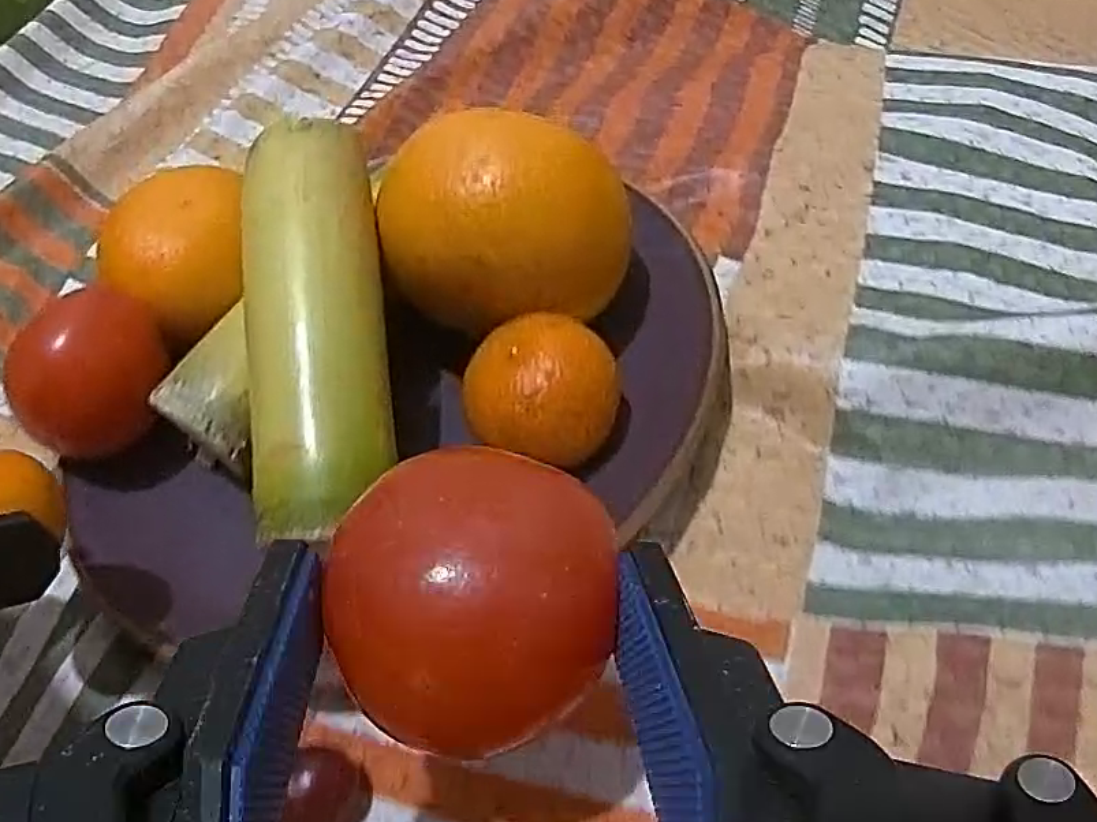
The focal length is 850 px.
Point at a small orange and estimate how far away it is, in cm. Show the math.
Position in the image: (540, 391)
Edges: (470, 363), (617, 410)
Size in the image = sqrt((617 - 470)**2 + (410 - 363)**2) = 154 px
Real size ~ 3.5 cm
Distance from the camera = focal length * real size / size in the image = 850 * 3.5 / 154 = 19.3 cm
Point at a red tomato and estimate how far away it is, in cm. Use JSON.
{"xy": [471, 594], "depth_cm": 10.5}
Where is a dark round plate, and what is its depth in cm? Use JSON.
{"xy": [168, 552], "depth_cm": 21.3}
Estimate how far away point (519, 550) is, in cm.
10.8
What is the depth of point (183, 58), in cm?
43.8
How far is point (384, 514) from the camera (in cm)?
11.7
